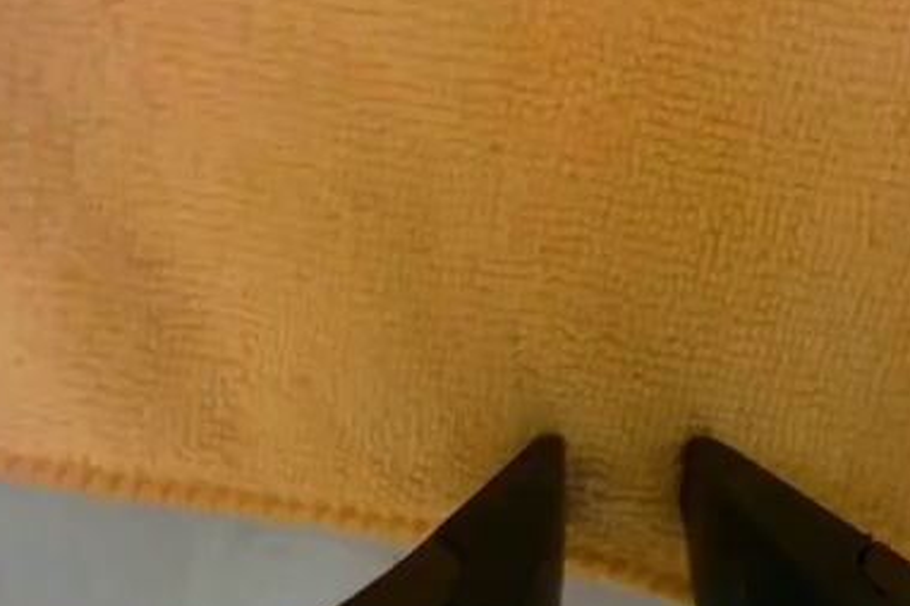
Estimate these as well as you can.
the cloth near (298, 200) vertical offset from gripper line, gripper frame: Up: 3.8 cm.
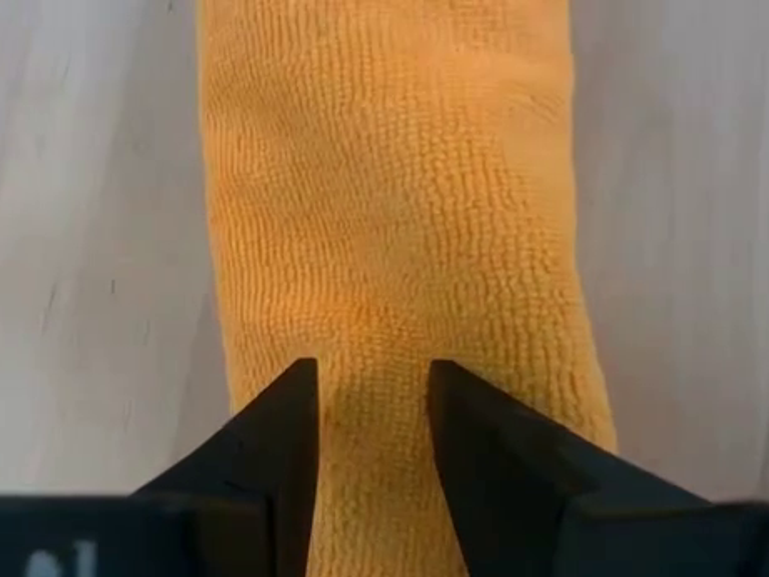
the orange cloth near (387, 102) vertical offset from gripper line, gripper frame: Up: 5.5 cm.
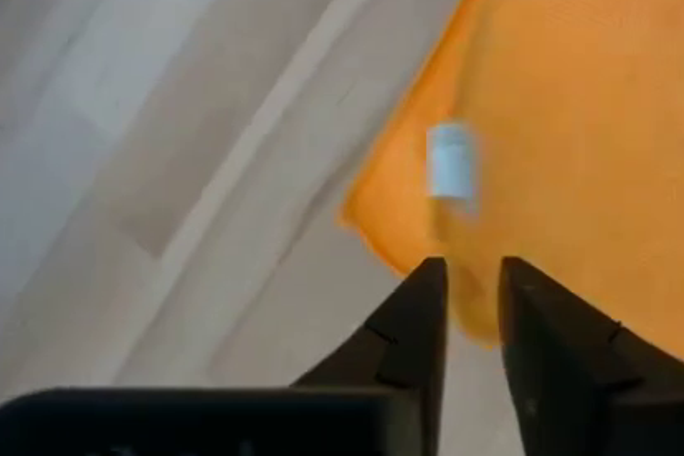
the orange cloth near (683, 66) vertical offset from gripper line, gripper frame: Up: 3.4 cm.
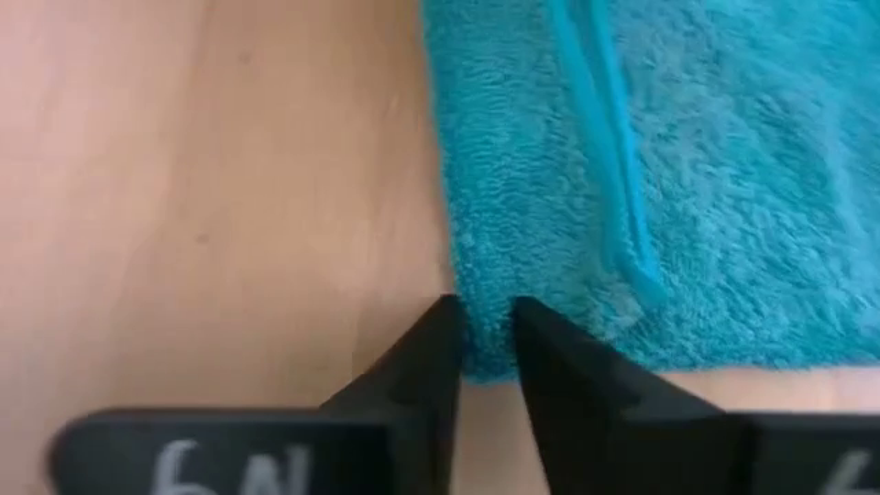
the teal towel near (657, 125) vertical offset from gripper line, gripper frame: Up: 4.5 cm.
